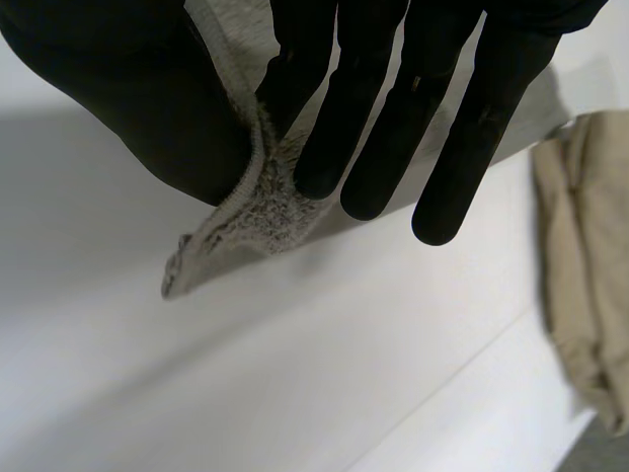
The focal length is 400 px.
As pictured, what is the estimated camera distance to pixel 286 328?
0.681 ft

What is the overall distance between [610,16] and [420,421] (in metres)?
0.47

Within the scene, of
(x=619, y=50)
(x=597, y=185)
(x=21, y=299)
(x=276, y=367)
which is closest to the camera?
(x=21, y=299)

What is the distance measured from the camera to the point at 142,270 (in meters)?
0.17

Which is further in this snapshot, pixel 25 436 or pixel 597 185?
pixel 597 185

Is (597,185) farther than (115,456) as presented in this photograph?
Yes

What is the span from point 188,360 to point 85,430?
1.92 inches

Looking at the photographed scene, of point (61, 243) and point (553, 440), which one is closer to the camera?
point (61, 243)

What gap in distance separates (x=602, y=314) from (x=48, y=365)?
344 millimetres

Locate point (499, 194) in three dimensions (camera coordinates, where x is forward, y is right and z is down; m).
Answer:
(0.290, 0.135, -0.030)

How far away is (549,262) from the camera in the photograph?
0.30 meters

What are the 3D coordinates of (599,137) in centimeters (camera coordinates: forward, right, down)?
(27.7, 20.0, -6.9)

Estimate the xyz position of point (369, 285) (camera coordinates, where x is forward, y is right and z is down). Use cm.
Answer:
(23.1, 3.2, 2.8)

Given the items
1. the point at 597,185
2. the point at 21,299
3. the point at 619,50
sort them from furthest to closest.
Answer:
the point at 619,50 → the point at 597,185 → the point at 21,299

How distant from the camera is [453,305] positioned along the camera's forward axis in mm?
263

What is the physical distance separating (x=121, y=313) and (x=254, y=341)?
0.210 feet

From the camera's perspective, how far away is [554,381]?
0.31 metres

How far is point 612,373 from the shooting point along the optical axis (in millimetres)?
297

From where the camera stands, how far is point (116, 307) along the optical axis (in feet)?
0.56

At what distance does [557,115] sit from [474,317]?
0.707 ft

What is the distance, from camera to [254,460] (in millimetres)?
202

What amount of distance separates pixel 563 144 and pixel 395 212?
6.74 inches

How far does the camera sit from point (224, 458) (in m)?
0.20
